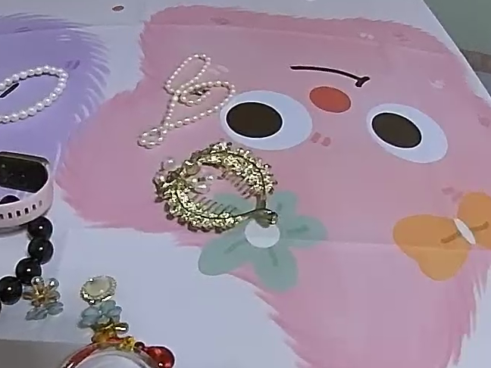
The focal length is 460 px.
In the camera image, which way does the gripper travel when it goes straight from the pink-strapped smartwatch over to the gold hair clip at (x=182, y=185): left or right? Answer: right
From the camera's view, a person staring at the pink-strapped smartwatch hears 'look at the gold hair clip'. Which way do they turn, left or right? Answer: right
